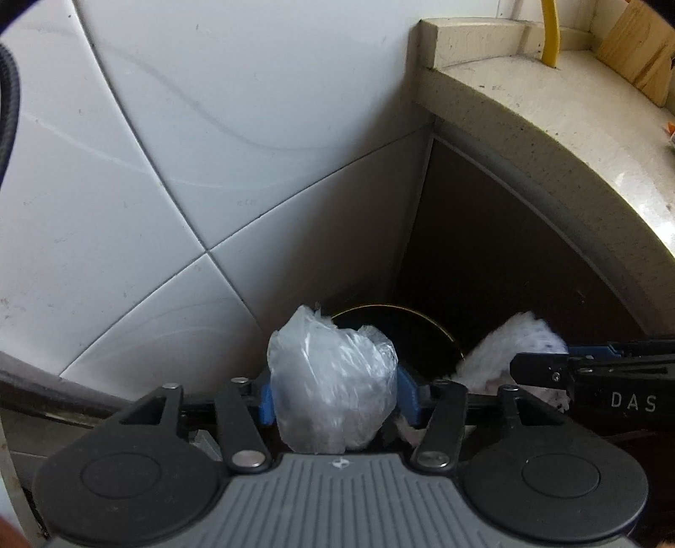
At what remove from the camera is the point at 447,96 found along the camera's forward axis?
0.21m

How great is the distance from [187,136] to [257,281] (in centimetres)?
16.3

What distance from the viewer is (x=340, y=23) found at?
14.6 centimetres

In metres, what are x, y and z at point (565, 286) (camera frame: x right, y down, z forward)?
(0.214, -0.002, 0.239)

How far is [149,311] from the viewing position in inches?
8.56

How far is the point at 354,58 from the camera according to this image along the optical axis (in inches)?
6.85

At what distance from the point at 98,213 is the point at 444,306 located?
1.477ft

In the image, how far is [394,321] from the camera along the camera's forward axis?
441mm

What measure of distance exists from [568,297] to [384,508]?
29.1 centimetres

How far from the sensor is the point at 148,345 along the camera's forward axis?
241mm

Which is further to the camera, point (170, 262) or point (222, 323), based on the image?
point (222, 323)

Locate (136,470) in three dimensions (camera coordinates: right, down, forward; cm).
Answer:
(-4.3, 3.8, 4.8)

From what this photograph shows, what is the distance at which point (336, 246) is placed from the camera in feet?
1.11

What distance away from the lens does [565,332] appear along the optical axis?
26.6cm

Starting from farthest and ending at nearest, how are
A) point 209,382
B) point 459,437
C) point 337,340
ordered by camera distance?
point 209,382 > point 337,340 > point 459,437

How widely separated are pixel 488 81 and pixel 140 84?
9.71 inches

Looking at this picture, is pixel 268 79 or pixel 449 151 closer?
pixel 268 79

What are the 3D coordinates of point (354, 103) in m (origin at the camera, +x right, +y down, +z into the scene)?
(0.012, -0.140, 0.208)

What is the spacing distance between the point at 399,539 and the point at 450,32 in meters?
0.30

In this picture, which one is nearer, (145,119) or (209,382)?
(145,119)

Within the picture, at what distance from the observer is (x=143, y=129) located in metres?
0.13

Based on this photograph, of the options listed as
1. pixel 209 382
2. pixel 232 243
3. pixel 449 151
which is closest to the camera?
pixel 232 243

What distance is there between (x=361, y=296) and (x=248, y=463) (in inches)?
17.24
